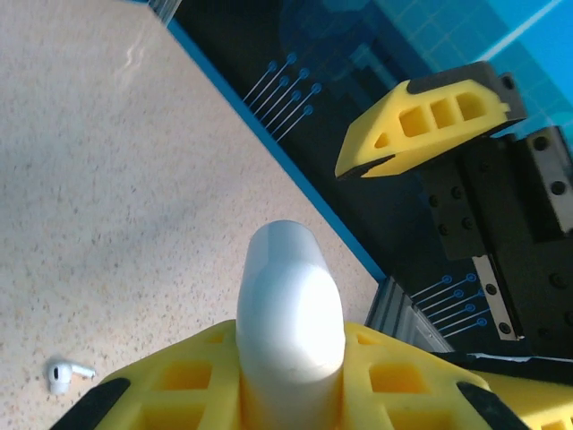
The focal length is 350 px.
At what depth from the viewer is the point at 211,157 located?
539 mm

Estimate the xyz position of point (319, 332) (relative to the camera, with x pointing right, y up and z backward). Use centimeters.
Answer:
(0.6, -2.1, -6.1)

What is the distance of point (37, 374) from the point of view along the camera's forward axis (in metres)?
0.255

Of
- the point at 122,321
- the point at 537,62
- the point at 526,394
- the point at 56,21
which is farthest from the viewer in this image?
the point at 537,62

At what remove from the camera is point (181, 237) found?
1.359 feet

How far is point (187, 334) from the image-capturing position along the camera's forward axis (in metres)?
0.351

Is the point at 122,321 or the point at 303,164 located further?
the point at 303,164

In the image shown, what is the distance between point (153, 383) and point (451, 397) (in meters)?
0.050

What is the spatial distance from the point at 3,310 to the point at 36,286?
2.8cm

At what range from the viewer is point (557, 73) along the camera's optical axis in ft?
1.654

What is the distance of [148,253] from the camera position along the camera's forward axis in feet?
1.221

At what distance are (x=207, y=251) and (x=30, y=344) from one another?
0.659ft

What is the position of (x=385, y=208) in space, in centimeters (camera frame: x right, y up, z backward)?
(19.3, 1.2, -67.9)

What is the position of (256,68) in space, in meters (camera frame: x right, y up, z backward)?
(-0.060, 0.290, -0.691)

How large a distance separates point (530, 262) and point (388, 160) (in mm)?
82

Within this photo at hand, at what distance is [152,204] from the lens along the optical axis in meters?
0.412

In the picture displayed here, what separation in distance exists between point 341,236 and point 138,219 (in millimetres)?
410

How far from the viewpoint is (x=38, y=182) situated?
33.4 cm

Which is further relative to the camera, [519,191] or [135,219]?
[135,219]

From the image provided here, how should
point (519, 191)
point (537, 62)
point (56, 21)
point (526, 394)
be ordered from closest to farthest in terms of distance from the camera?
1. point (526, 394)
2. point (519, 191)
3. point (56, 21)
4. point (537, 62)

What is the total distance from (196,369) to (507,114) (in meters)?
0.136

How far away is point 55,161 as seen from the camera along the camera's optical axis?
35.7 centimetres

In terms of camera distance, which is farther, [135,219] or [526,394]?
[135,219]
